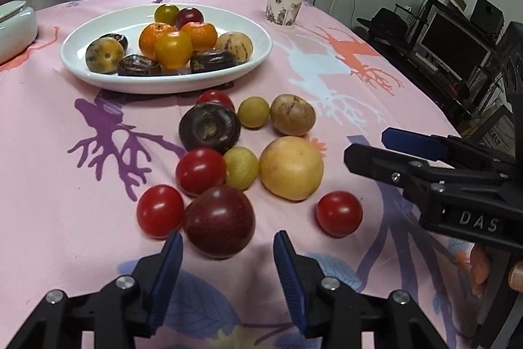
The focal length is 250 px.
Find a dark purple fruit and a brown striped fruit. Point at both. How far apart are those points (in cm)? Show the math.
Dark purple fruit: at (210, 127), depth ≈ 16.7 cm
Brown striped fruit: at (292, 115), depth ≈ 18.8 cm
Difference across the image ≈ 6.6 cm
Depth difference = 18.8 - 16.7 = 2.1 cm
Distance = √(difference across the image² + depth difference²) = √(6.6² + 2.1²) = 6.9 cm
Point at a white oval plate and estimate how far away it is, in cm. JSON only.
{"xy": [79, 58], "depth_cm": 22.6}
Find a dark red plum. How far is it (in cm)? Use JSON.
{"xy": [218, 220], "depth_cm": 11.9}
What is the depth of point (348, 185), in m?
0.186
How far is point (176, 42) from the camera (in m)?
0.206
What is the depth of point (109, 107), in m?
0.200
